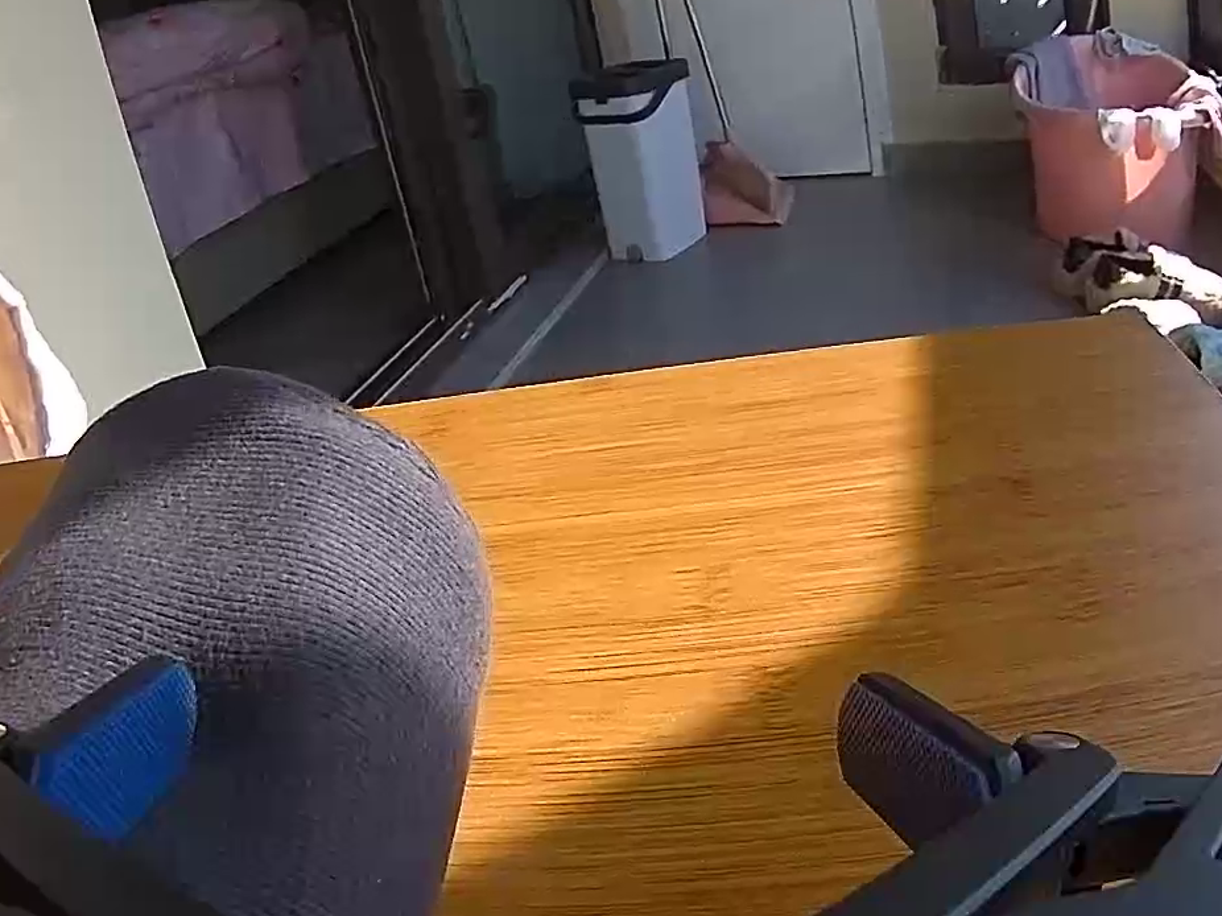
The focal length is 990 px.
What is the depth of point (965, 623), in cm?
20.5
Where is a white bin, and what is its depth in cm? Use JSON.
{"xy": [632, 107], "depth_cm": 185.9}
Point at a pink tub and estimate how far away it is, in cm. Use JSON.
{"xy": [1086, 190], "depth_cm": 153.9}
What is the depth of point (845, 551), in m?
0.24
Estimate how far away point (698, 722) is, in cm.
20.1
